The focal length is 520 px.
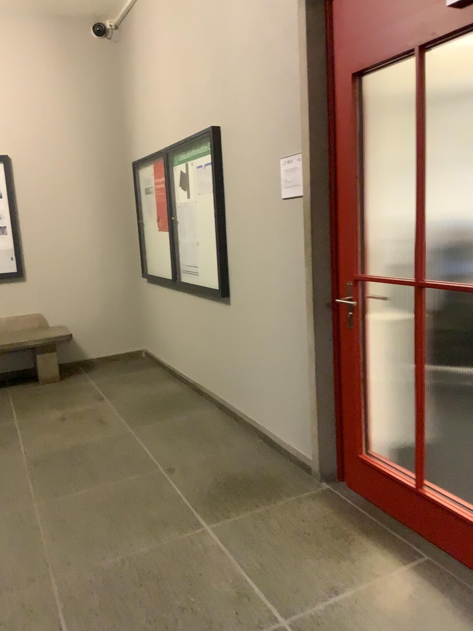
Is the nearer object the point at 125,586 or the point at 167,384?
the point at 125,586

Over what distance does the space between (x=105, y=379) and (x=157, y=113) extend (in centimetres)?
242

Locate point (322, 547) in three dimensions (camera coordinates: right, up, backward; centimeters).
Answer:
(37, -102, -224)

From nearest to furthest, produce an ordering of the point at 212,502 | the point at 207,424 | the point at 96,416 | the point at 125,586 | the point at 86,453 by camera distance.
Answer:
the point at 125,586 → the point at 212,502 → the point at 86,453 → the point at 207,424 → the point at 96,416

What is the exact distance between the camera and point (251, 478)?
287 centimetres

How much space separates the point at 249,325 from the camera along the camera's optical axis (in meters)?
3.39

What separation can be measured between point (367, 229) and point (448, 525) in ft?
4.32

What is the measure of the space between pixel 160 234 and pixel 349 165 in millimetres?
2703

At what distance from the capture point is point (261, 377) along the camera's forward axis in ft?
10.9

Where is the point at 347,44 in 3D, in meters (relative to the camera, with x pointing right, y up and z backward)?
(0.49, 1.16, -2.31)

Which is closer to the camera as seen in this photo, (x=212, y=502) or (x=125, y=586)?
(x=125, y=586)

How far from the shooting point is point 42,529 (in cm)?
249

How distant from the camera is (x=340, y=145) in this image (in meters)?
2.43

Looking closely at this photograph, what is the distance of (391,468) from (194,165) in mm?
2573

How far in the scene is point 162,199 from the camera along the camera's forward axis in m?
4.64

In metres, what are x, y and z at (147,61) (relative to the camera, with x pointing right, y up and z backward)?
(-0.79, 2.23, -4.73)

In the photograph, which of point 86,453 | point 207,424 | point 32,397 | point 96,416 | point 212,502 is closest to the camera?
point 212,502

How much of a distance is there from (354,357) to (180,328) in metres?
2.40

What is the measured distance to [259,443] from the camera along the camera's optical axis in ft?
10.8

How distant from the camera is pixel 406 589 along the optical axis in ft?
6.45

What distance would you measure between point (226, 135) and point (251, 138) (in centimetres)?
33

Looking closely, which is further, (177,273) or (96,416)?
(177,273)

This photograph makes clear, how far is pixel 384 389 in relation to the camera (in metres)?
3.09
